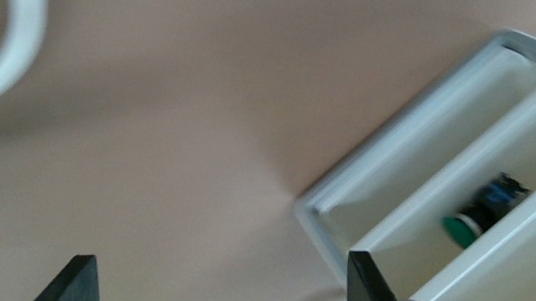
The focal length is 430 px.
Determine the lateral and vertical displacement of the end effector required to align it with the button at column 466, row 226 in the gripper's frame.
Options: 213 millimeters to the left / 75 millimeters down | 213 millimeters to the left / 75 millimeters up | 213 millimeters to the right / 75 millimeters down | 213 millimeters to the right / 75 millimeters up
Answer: 213 millimeters to the right / 75 millimeters down
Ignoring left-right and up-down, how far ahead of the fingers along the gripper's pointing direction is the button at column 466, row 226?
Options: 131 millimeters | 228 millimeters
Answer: 228 millimeters
